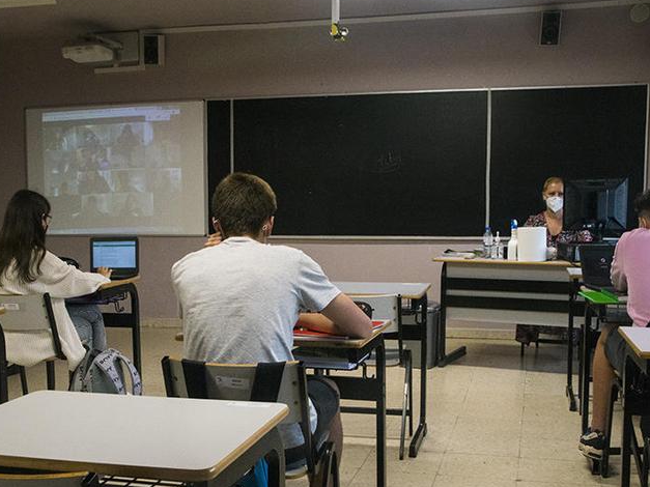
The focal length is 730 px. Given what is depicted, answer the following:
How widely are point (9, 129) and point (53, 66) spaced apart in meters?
0.77

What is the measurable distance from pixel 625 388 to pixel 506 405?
1.78 meters

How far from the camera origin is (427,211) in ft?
20.3

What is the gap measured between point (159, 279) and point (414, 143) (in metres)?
2.63

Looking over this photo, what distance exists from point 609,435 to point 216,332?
201cm

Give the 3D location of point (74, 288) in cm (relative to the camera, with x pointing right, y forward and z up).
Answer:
(-117, 336, -21)

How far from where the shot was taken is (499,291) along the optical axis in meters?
5.13

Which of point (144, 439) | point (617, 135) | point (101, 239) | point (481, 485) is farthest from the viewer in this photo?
point (617, 135)

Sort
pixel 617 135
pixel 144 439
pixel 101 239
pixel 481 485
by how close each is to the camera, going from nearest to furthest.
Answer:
1. pixel 144 439
2. pixel 481 485
3. pixel 101 239
4. pixel 617 135

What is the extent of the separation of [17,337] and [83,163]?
390 cm

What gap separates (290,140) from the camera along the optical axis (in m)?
6.37

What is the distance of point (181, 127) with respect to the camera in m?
6.60

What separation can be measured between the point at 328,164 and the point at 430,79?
1103mm

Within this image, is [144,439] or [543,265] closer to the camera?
[144,439]

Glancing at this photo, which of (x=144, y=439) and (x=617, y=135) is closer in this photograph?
(x=144, y=439)

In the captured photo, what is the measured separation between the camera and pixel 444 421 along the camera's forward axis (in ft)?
12.9

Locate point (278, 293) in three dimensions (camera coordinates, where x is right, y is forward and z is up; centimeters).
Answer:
(-13, 201, -14)

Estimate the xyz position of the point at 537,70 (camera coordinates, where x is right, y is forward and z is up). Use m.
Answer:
(1.69, 5.96, 1.38)

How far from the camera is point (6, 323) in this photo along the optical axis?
320cm

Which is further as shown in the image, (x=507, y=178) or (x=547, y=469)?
(x=507, y=178)

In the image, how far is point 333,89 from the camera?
20.7 ft

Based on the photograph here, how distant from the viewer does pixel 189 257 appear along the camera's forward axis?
213 centimetres

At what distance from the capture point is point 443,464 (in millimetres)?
3284
